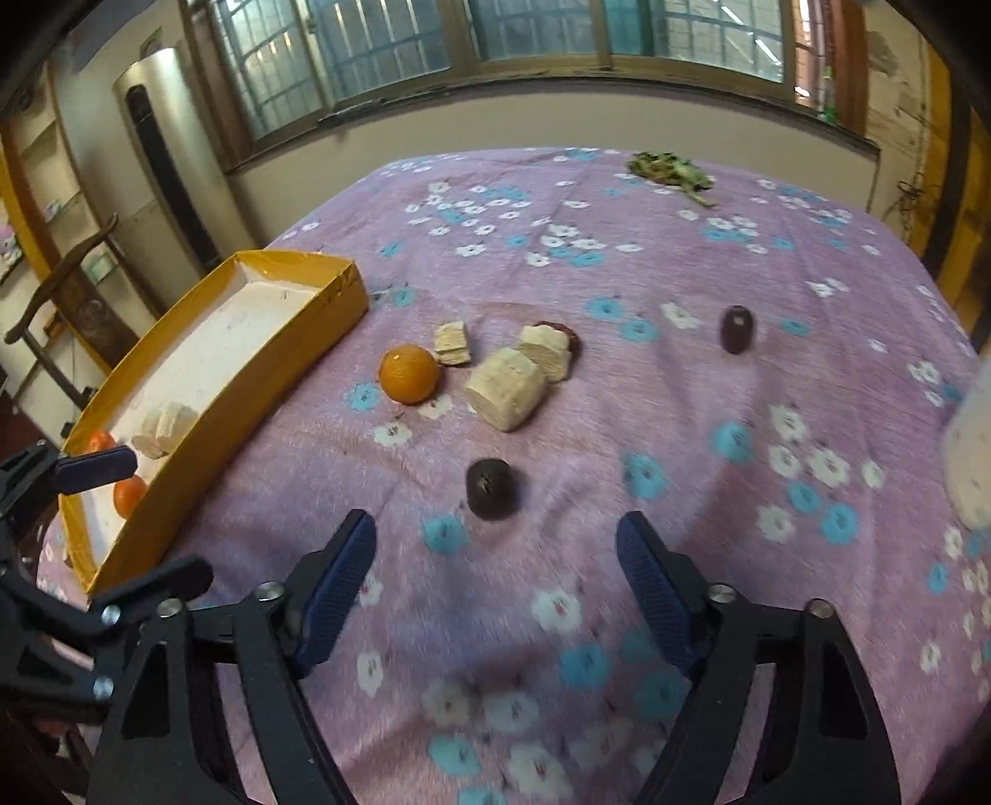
Question: If the yellow tray @ (239, 303) were slid sideways to the nearer side edge of the photo, which edge would it reach, left or right?
Options: right | left
Answer: left

Question: Suppose the photo fades out column by column, beginning on the left. Is the yellow tray @ (239, 303) gone before the middle of the picture?
Options: no | yes
Answer: yes

